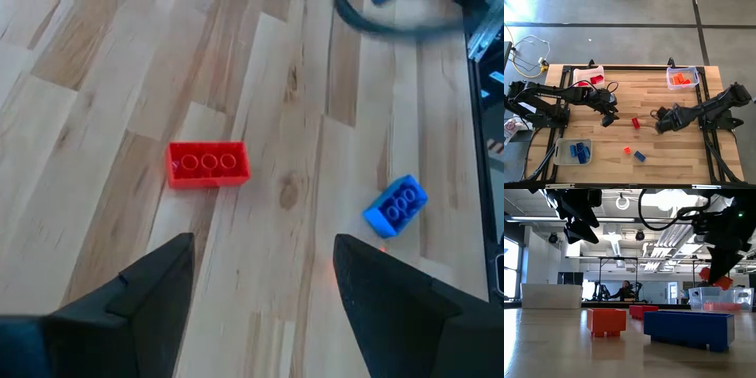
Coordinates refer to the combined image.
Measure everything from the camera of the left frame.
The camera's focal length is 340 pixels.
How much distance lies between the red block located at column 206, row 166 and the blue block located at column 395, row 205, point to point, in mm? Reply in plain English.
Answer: Between the red block located at column 206, row 166 and the blue block located at column 395, row 205, the distance is 191 millimetres.
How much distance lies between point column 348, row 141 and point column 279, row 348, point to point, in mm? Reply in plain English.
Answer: Between point column 348, row 141 and point column 279, row 348, the distance is 216 millimetres.
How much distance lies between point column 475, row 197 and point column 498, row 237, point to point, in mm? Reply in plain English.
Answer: Between point column 475, row 197 and point column 498, row 237, the distance is 51 millimetres.
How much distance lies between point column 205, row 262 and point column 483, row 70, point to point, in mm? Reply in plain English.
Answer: Between point column 205, row 262 and point column 483, row 70, the distance is 652 millimetres.
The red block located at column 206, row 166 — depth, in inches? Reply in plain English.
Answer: Looking through the camera, the red block located at column 206, row 166 is about 10.6 inches away.
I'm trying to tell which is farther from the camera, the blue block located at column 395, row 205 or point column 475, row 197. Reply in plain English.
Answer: In terms of distance to the camera, between the blue block located at column 395, row 205 and point column 475, row 197 the larger belongs to point column 475, row 197.
